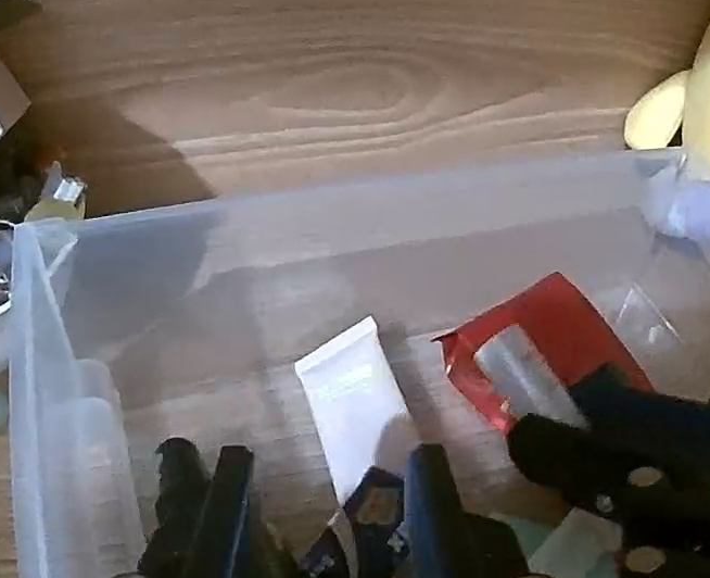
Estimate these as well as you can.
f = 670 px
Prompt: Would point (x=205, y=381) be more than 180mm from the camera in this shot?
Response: yep

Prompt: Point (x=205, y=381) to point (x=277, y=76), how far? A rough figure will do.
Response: Approximately 130mm.

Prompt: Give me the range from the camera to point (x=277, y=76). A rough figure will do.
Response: 271mm or so.

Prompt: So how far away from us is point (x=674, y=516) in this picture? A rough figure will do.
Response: 111mm or so.

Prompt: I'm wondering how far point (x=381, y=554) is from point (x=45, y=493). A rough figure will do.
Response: Looks like 91mm.

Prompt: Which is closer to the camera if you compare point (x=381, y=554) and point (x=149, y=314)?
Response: Closer: point (x=381, y=554)

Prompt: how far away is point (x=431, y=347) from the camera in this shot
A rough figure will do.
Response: The camera is 234mm from point (x=431, y=347).

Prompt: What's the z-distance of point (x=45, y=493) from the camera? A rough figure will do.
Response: Roughly 118mm from the viewpoint.

